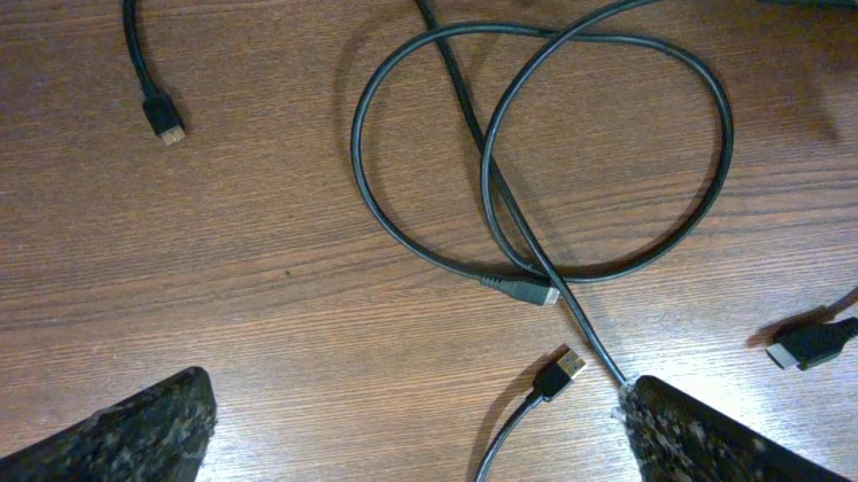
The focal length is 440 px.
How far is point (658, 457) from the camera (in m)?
0.09
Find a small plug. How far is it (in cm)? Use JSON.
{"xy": [809, 346], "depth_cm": 24.7}
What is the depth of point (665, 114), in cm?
24.8
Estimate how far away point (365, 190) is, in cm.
24.5
